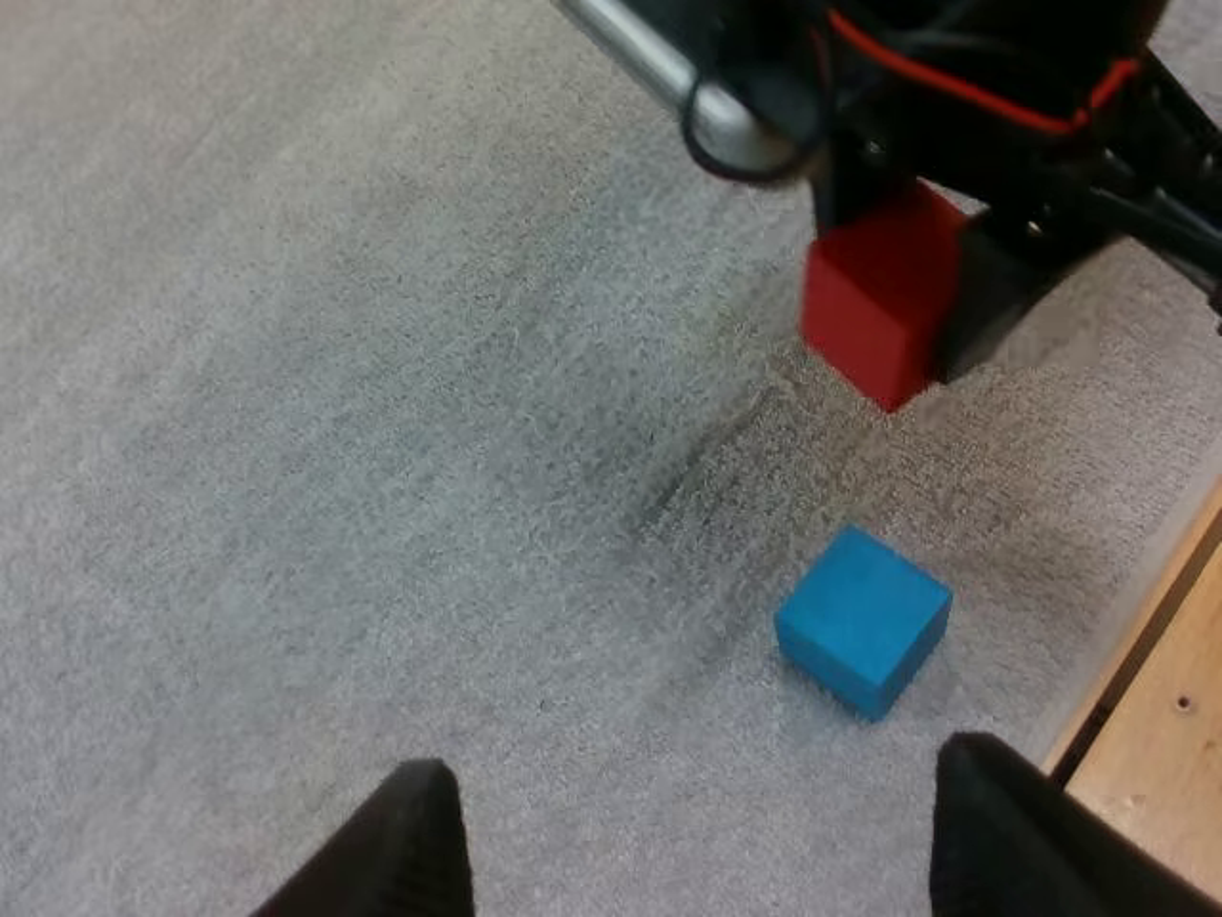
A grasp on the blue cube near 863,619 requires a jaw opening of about 1.9 inches.
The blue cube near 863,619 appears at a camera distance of 14.1 inches.
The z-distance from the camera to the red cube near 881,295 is 12.0 inches.
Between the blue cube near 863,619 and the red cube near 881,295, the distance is 4.2 inches.
